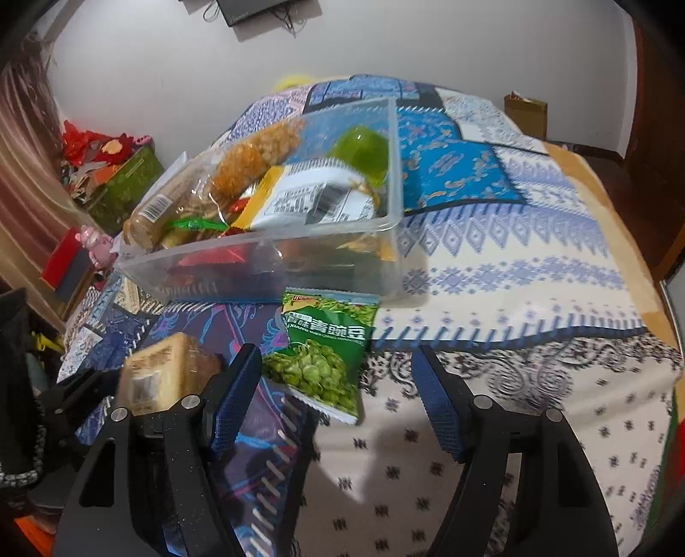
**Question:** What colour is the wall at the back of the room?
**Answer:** The wall at the back is a pale grey or off-white.

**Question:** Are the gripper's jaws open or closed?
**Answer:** The gripper's jaws are open.

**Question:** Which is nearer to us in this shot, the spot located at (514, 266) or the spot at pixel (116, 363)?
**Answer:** the spot located at (514, 266)

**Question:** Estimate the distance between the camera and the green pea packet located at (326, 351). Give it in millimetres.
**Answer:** around 123 mm

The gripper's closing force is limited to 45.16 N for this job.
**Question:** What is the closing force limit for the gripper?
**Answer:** The closing force limit is 45.16 N.

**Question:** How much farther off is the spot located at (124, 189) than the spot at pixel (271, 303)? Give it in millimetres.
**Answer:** around 887 mm

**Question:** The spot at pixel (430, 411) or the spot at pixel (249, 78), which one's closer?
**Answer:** the spot at pixel (430, 411)

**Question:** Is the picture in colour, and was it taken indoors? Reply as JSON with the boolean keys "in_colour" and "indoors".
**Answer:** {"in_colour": true, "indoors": true}

